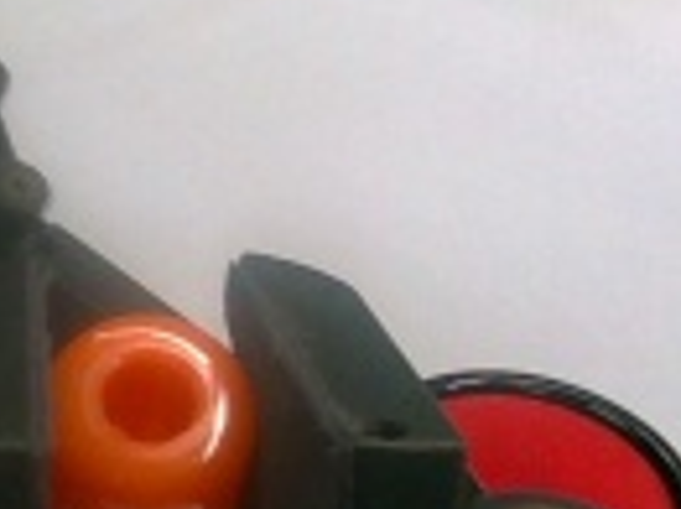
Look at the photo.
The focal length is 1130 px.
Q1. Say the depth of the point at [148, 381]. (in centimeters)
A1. The depth is 8.5 centimeters.

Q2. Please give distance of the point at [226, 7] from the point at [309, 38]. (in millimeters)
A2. ~40 millimeters

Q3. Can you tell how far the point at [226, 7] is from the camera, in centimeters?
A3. 43.2 centimeters from the camera.

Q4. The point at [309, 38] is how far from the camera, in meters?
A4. Its depth is about 0.413 meters.

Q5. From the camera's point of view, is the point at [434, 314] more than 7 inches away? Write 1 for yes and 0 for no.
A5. 1

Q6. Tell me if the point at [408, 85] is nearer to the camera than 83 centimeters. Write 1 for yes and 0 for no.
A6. 1

